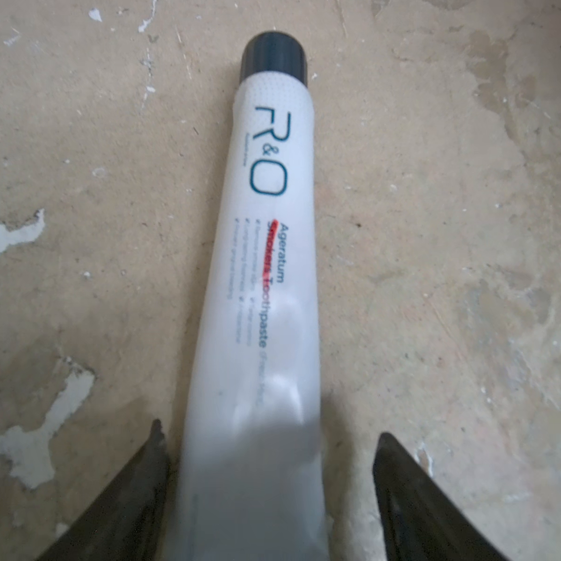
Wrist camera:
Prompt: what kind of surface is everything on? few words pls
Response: worn beige surface with chipped, pale patches

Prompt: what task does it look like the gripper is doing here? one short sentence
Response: It looks like the open gripper is lining up to pick up the toothpaste tube.

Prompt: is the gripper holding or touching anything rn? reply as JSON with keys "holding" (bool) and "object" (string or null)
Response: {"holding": false, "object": null}

Prompt: Would the tool's pointing direction hit within 1.7cm of the dark-capped toothpaste tube at <268, 291>? (yes/no)
Response: No

